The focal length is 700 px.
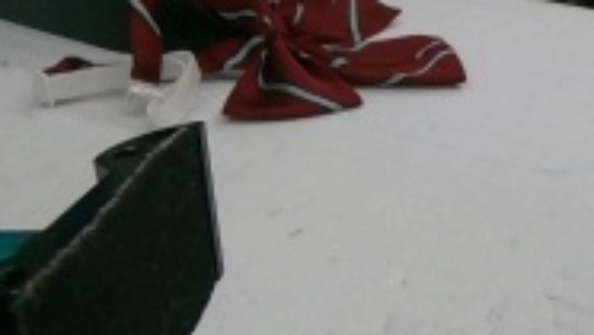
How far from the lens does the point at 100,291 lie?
0.074 meters

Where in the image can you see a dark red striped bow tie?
(285, 33)

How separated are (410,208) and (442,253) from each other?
0.028 m

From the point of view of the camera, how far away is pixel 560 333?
0.179 meters

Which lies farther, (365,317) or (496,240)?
(496,240)

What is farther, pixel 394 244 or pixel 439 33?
pixel 439 33

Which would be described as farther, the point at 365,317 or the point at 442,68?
the point at 442,68

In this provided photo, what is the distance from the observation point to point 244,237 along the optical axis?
233 mm

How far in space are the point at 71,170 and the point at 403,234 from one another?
0.429 feet

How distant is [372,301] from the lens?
199 mm

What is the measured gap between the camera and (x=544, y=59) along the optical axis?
0.344 meters

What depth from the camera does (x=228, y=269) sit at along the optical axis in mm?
220

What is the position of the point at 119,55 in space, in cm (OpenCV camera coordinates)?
(-9.0, -5.9, 38.8)

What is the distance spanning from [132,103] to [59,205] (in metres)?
0.069

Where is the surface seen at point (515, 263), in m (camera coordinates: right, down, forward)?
(0.067, 0.030, 0.206)

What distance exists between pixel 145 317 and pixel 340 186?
17.6 centimetres

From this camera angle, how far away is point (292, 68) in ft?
1.049

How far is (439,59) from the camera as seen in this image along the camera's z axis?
331mm
